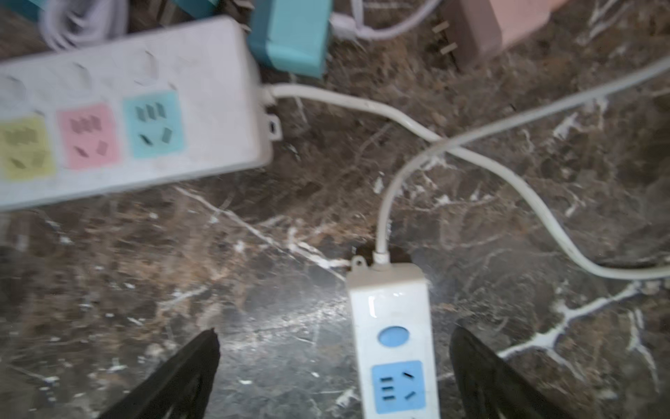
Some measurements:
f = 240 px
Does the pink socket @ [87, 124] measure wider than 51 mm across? No.
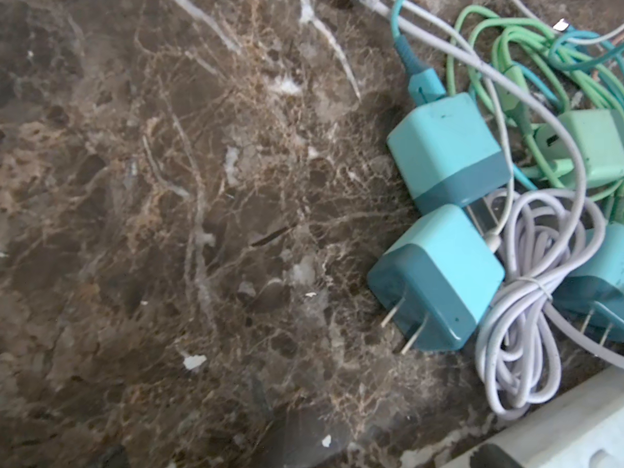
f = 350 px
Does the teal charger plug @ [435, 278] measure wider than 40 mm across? Yes.
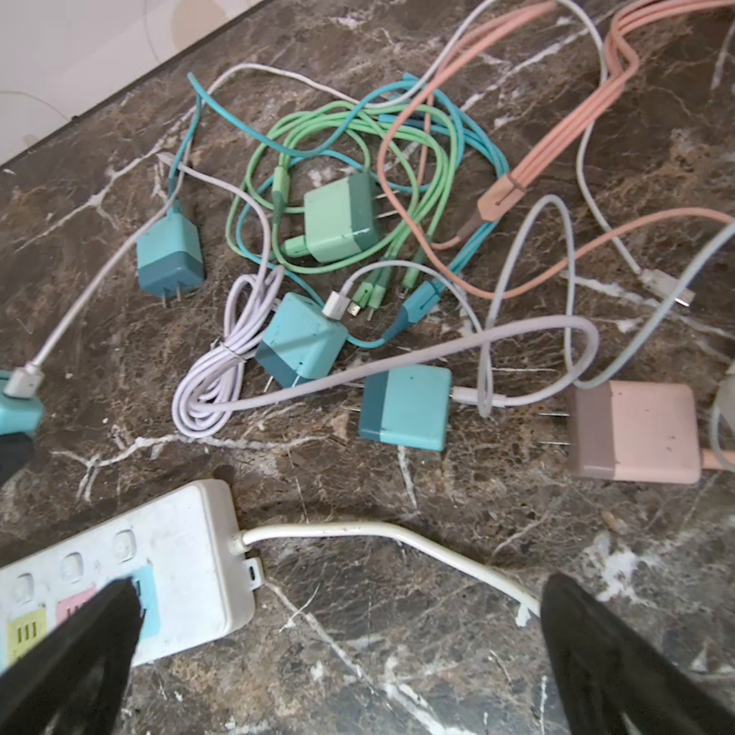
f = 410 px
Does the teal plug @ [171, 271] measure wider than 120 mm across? No.
